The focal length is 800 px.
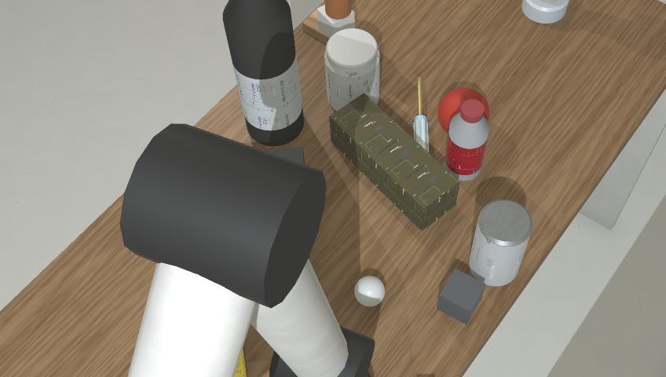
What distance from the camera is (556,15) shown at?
1.294m

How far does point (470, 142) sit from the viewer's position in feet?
3.538

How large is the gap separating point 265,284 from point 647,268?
157.2 centimetres

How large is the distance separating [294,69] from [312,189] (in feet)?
2.185

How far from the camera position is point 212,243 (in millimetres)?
432

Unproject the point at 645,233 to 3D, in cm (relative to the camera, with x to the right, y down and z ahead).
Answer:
(72.3, 10.4, 185.8)

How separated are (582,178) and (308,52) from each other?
0.472 metres

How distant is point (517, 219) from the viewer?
38.65 inches

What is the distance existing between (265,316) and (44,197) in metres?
1.559

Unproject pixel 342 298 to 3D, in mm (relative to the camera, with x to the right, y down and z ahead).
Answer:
(12, 146, 1069)

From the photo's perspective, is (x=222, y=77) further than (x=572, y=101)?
Yes

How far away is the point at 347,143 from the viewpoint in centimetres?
115.3

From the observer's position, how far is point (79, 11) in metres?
2.318

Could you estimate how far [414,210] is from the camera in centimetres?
109.5

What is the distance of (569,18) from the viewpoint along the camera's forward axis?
1.316 m

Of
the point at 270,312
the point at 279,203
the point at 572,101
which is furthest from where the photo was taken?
the point at 572,101

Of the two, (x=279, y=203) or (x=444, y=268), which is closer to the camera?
(x=279, y=203)
